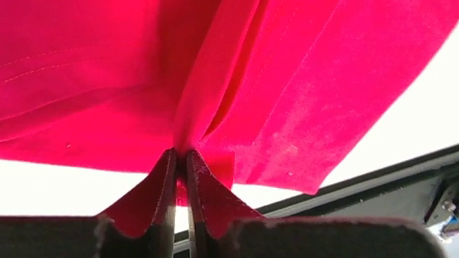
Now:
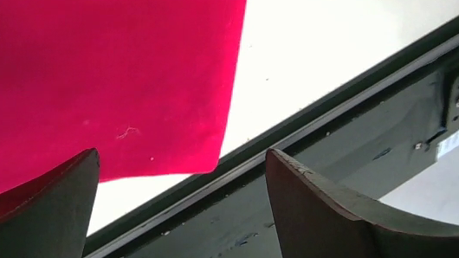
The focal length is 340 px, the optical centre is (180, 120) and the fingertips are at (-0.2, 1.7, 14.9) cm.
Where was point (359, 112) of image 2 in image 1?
[385, 190]
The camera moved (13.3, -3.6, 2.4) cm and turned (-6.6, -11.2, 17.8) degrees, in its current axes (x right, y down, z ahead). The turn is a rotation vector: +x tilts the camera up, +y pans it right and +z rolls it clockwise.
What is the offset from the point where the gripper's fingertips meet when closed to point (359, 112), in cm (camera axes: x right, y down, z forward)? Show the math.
Same point in image 1: (385, 190)
Lens distortion: small
Without the rotation = (385, 190) rotated by (6.6, 11.2, -17.8) degrees = (494, 71)
Disparity in x = 494 − 359 = 135 px
Pixels from centre = 494 − 180 = 314 px
Depth = (focal length × move right − pixels from centre × move ahead) / disparity = (340 × 13.3 − 314 × 2.4) / 135 = (4522 − 753.6) / 135 = 3768.4 / 135 = 27.9 cm
Right of the camera ≈ 15.0 cm
Down from the camera ≈ -0.7 cm
Offset = (right, down, depth) − fingertips = (15.0, -0.7, 27.9) − (-0.2, 1.7, 14.9) = (15.2, -2.4, 13.0) cm
Between the fingers? no
